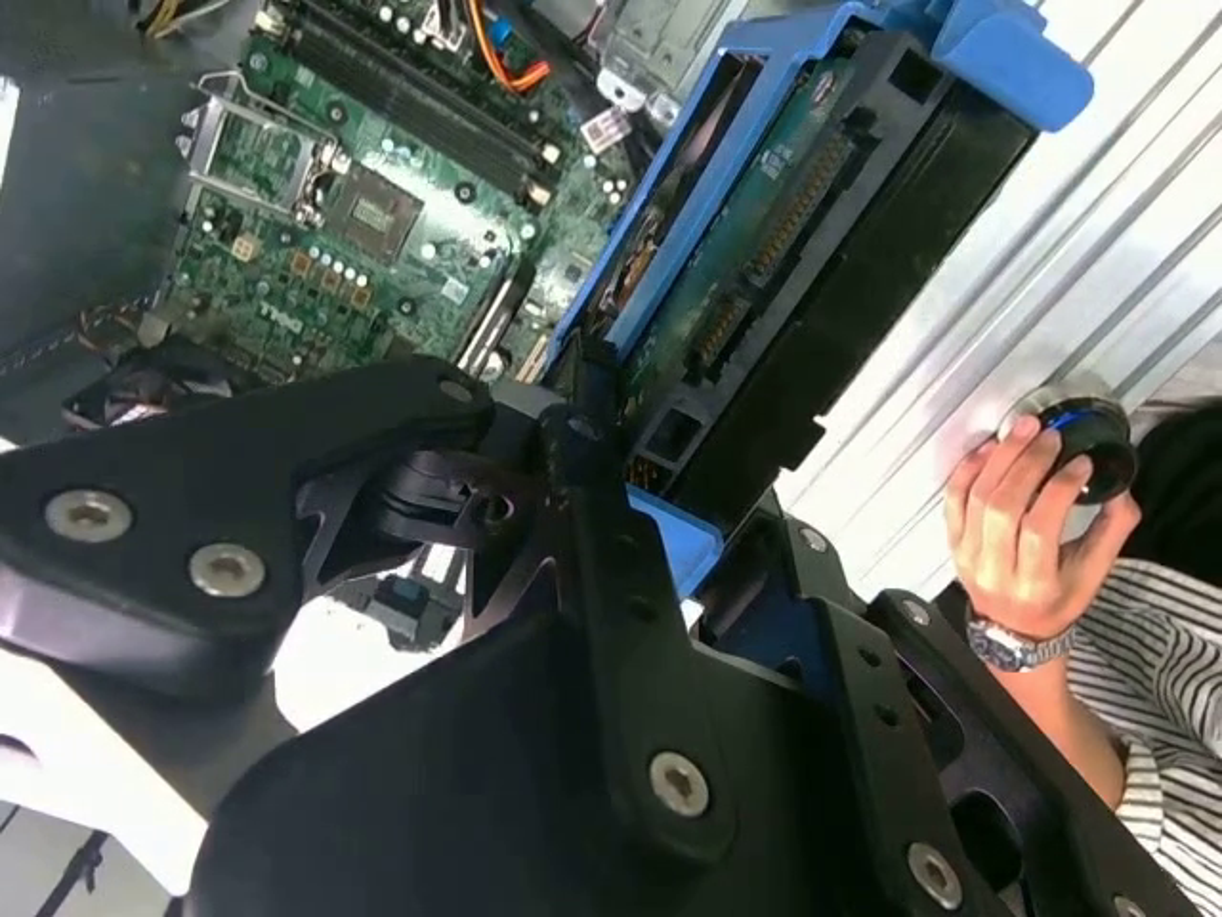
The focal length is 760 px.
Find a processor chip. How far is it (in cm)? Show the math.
Pixel: (375, 214)
Endpoints: (339, 196), (407, 232)
Span in pixels = √((407 - 339)² + (232 - 196)²) = 77 px
True span ≈ 4.0 cm
Depth = focal length · true span / span in pixels = 760 · 4.0 / 77 = 39.5 cm
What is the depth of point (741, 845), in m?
0.070
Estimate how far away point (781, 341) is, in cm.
11.9
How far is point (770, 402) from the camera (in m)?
0.123
